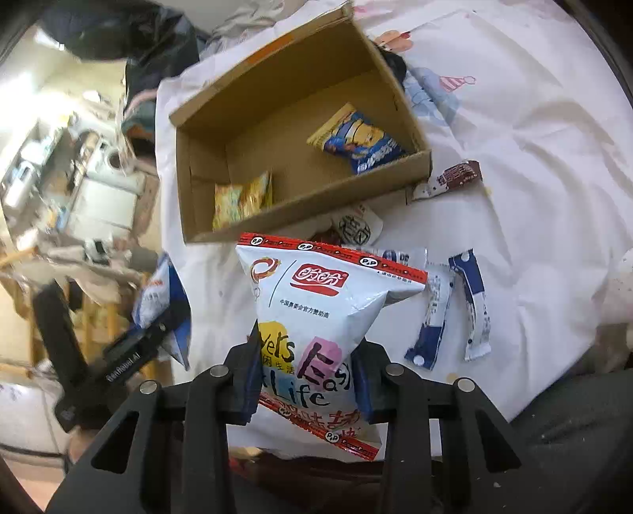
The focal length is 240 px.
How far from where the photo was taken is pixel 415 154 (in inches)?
5.92

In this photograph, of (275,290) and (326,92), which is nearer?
(275,290)

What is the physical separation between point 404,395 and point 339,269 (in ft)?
0.177

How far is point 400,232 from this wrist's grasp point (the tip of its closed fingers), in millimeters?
149

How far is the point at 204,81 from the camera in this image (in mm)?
514

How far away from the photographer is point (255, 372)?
0.083 metres

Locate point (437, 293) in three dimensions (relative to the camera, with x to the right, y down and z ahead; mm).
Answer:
(111, 26, 185)

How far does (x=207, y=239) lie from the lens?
27.6cm

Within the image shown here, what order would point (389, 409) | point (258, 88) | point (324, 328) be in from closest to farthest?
point (389, 409), point (324, 328), point (258, 88)

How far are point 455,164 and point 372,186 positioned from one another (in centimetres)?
10.1

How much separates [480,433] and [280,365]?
7.9 cm

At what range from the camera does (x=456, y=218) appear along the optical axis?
7.72 inches

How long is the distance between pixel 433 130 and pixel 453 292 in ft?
0.608

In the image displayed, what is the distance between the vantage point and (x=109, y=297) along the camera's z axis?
3.690 ft

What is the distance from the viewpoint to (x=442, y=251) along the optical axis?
20.0 centimetres

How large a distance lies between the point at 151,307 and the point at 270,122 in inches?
11.65

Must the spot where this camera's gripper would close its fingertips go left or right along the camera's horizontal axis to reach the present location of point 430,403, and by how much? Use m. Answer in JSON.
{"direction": "right", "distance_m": 0.040}

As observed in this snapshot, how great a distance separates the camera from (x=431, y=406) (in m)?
0.062

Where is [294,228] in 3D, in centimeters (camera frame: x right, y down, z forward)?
(-1.4, -4.2, 29.8)

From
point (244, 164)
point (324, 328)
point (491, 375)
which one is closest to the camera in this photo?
point (324, 328)

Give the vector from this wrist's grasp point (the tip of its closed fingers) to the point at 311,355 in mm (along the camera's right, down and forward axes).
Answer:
(1, -2, -43)

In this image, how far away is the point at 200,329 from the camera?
1.190 ft

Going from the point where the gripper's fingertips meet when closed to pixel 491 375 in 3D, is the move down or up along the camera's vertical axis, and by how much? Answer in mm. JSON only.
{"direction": "down", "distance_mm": 60}

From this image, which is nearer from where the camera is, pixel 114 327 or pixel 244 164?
pixel 244 164

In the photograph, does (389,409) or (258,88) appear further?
(258,88)

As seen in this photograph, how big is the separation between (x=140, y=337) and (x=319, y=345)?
0.153 meters

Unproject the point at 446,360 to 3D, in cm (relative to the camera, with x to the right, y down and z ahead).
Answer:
(12.2, 8.5, 17.5)
